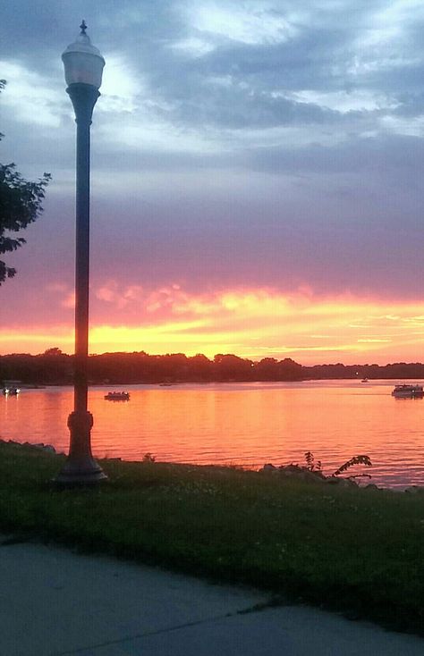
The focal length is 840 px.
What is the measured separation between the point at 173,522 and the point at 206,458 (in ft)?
67.1

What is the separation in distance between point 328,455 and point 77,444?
2238 centimetres

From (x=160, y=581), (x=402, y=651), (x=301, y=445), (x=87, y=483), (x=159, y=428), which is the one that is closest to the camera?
(x=402, y=651)

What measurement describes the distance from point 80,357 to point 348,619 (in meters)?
6.27

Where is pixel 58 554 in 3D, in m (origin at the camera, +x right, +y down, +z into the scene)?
(-1.44, 2.13, 7.87)

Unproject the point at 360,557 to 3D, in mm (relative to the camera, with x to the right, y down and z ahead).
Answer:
(1233, 1900, 6922)

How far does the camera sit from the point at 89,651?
516 cm

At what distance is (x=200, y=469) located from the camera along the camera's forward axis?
1531 centimetres

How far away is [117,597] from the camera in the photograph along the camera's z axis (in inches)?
248

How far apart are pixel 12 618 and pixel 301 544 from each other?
107 inches

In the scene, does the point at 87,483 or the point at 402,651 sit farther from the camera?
the point at 87,483

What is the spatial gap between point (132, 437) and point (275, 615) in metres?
34.2

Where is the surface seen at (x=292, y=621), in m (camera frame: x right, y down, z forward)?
(0.54, 1.98, 5.63)

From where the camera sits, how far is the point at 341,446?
35.8 m

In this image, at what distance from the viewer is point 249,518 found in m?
8.65

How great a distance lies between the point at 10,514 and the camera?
30.3 ft

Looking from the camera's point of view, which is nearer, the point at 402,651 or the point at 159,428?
the point at 402,651

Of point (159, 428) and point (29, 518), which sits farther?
point (159, 428)

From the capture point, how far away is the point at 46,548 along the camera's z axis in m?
8.16

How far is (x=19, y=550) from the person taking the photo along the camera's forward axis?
26.6 ft

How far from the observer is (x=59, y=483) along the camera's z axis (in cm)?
1089

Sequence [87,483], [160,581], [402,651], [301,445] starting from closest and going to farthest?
[402,651] < [160,581] < [87,483] < [301,445]

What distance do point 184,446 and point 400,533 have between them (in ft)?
87.5
